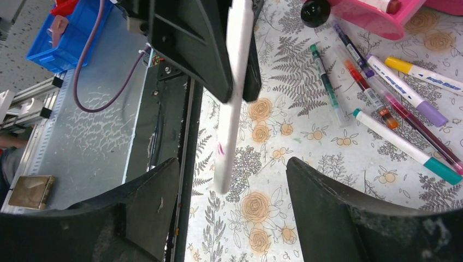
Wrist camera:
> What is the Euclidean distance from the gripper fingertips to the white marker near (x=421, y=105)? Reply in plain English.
The gap between the jaw tips and the white marker near (x=421, y=105) is about 24.7 cm.
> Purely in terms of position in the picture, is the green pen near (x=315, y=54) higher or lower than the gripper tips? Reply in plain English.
In the picture, the green pen near (x=315, y=54) appears higher than the gripper tips.
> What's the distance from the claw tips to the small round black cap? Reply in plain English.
The gap between the jaw tips and the small round black cap is about 19.3 cm.
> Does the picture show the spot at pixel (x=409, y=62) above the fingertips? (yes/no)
Yes.
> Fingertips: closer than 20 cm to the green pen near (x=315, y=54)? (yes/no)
No.
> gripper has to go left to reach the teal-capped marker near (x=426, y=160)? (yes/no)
No.
